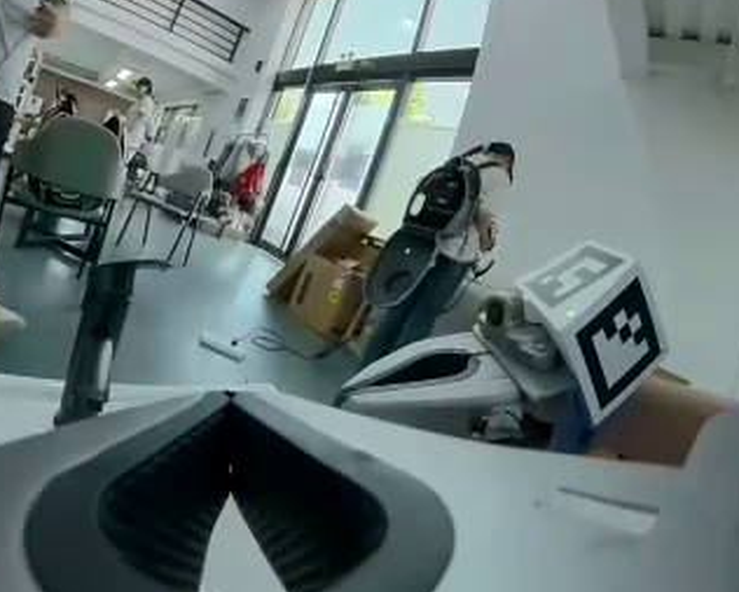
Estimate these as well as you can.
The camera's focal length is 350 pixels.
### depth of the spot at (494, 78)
2.67 m

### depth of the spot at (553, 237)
2.45 m

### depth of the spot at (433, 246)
1.91 m

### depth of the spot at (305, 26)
4.67 m

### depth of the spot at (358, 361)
2.38 m

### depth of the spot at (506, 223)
2.63 m

